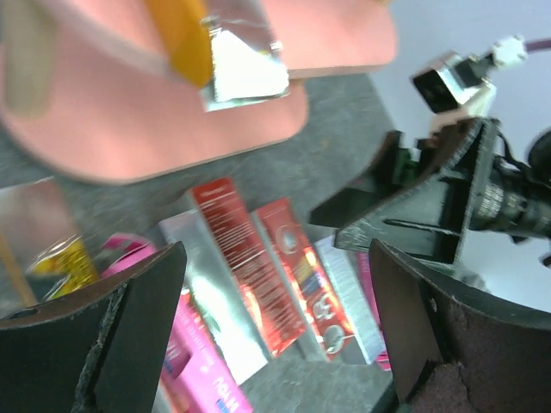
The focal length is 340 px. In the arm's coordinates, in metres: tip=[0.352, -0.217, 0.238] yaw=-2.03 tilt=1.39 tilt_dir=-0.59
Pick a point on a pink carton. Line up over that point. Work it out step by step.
Pink carton: at (195, 374)
Where the gripper would land: (151, 309)
Offset right in the image ≈ 0.032 m
Offset up in the image ≈ -0.049 m
Image right, in the arm's axes = (cos(yaw), sin(yaw)) = (cos(-2.03), sin(-2.03)) = (-0.443, -0.896)
Image up, in the arm's axes = (-sin(yaw), cos(yaw)) = (0.896, -0.443)
Move = offset right × image right + offset up × image up = 0.032 × (-0.443, -0.896) + (-0.049) × (0.896, -0.443) = (-0.058, -0.007) m
New position = tip + move = (0.352, -0.217) + (-0.058, -0.007) = (0.294, -0.224) m
Distance to move = √((-0.058)² + (-0.007)²) = 0.058 m
Lined up to begin with (within 0.02 m)? 0.058 ≥ 0.02, so no
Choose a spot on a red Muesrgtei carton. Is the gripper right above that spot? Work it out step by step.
Red Muesrgtei carton: at (308, 281)
Where the gripper would land: (151, 309)
Offset right in the image ≈ 0.178 m
Offset up in the image ≈ 0.052 m
Image right, in the arm's axes = (cos(yaw), sin(yaw)) = (cos(-2.03), sin(-2.03)) = (-0.443, -0.896)
Image up, in the arm's axes = (-sin(yaw), cos(yaw)) = (0.896, -0.443)
Move = offset right × image right + offset up × image up = 0.178 × (-0.443, -0.896) + 0.052 × (0.896, -0.443) = (-0.032, -0.183) m
New position = tip + move = (0.352, -0.217) + (-0.032, -0.183) = (0.320, -0.400) m
Distance to move = √((-0.032)² + (-0.183)²) = 0.186 m
Lined up (within 0.02 m)? 0.186 ≥ 0.02, so no
